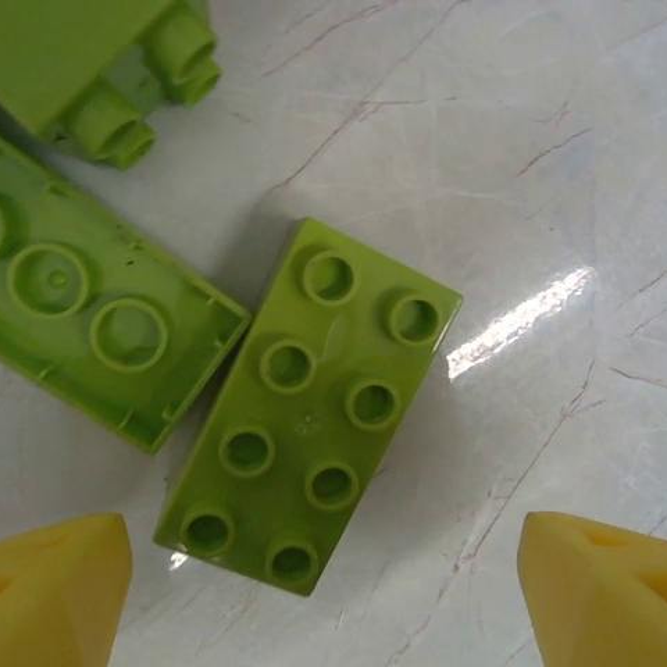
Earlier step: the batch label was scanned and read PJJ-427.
Sideways, where's the upturned lime brick at (50, 313) compared to the fingertips? No need to be exact. Don't use digits. Two inches to the left
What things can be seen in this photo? Three green toy bricks, two gripper fingers, a marbled surface
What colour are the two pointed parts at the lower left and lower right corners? Yellow
Hey, is the hand aimed at the lime two-by-four brick at (307, 403) to within about 0.4 inches? Return a boolean. False
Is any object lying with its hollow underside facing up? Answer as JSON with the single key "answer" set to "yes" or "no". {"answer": "yes"}
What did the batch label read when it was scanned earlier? PJJ-427
